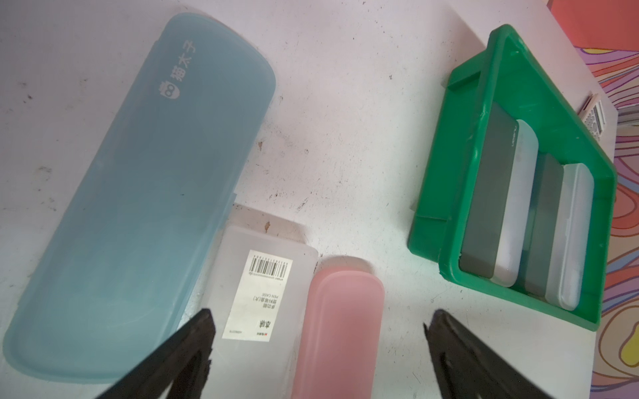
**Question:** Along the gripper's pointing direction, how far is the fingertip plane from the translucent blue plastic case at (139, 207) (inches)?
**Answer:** About 2.1 inches along the axis.

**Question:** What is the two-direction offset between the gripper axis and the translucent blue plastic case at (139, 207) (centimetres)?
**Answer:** You'd move 10.8 centimetres to the left and 2.3 centimetres up.

